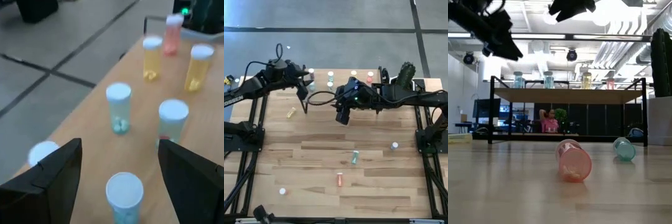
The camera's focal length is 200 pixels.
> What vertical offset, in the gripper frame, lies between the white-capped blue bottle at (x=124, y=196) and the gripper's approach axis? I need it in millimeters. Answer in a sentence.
In the tool frame, the up-or-down offset from the tool line to the white-capped blue bottle at (x=124, y=196) is 55 mm down.
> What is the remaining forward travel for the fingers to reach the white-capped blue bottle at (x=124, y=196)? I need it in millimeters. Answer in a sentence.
Along the tool axis, the white-capped blue bottle at (x=124, y=196) sits beyond the tool tip by 25 mm.
